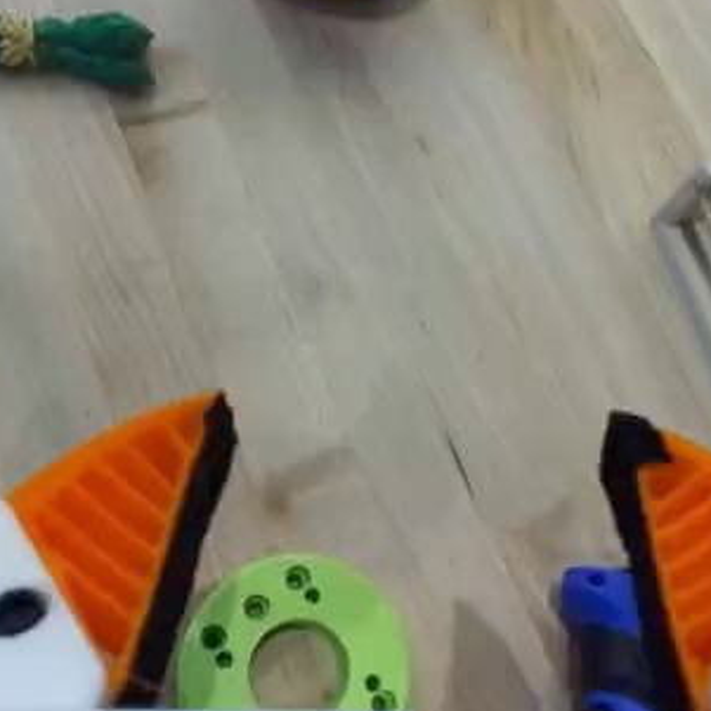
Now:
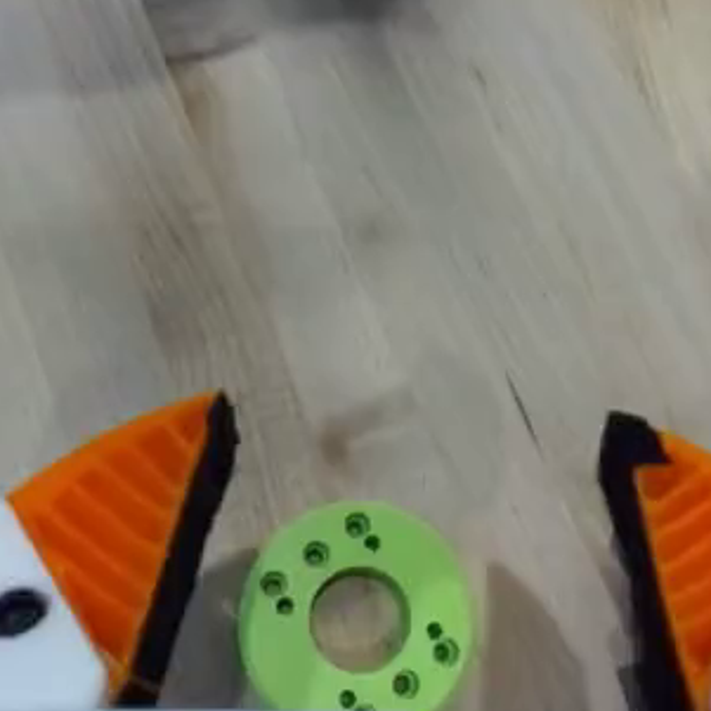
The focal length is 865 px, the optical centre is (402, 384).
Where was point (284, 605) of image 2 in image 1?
[224, 659]
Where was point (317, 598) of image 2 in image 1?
[257, 651]
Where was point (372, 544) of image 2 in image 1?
[311, 597]
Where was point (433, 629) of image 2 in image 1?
[371, 681]
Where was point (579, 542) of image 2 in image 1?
[514, 594]
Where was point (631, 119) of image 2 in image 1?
[564, 190]
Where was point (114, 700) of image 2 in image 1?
on the gripper
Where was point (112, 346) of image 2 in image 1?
[56, 399]
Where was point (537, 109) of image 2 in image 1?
[476, 178]
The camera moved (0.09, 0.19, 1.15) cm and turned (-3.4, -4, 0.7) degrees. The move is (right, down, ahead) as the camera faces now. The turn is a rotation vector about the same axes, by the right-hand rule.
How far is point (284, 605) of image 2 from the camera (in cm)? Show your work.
In image 1: (224, 659)
Lens distortion: small
With the camera's turn undone = (224, 659) rotated by (3.4, 4, -0.7) degrees = (292, 602)
Shift in x = 292 - 284 = 8 px, too small to triangulate
Estimated depth ~ 32.2 cm
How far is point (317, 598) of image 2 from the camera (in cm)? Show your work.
In image 1: (257, 651)
Lens distortion: small
With the camera's turn undone = (257, 651) rotated by (3.4, 4, -0.7) degrees = (323, 595)
Shift in x = 323 - 317 = 6 px, too small to triangulate
Estimated depth ~ 33.4 cm
